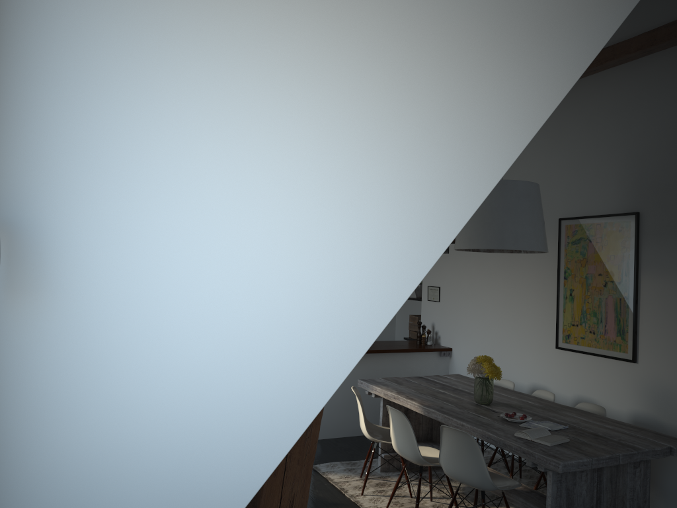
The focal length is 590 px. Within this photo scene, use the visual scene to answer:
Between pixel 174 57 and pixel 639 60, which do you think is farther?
pixel 639 60

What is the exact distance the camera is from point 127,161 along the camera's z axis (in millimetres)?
1036

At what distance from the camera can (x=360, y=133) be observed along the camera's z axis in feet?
4.05

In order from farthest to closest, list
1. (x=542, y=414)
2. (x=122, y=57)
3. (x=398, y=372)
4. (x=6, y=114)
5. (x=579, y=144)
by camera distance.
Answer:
(x=398, y=372), (x=579, y=144), (x=542, y=414), (x=122, y=57), (x=6, y=114)

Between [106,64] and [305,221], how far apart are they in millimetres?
457

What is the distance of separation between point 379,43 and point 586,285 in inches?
171

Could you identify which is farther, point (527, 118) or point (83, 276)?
point (527, 118)

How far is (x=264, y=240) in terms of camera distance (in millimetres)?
1143

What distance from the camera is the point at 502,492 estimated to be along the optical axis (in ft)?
12.6

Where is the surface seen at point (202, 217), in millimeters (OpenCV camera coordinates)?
(-253, -67, 1092)

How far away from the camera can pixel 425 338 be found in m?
6.88

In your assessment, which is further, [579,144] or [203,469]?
[579,144]

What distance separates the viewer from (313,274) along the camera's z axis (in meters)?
1.19

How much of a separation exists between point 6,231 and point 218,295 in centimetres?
37

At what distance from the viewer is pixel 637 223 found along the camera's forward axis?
4.60 metres

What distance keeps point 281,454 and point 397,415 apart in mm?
3131

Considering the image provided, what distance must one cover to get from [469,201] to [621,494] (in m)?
3.13

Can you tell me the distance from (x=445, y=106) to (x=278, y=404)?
746 mm

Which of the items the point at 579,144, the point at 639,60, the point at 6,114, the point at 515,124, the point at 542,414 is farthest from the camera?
the point at 579,144

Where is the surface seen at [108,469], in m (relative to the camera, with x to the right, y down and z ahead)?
(-0.40, 0.38, 1.02)

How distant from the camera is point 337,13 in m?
1.21

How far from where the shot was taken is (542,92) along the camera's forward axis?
1.45m

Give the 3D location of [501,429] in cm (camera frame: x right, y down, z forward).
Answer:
(104, 112, 374)
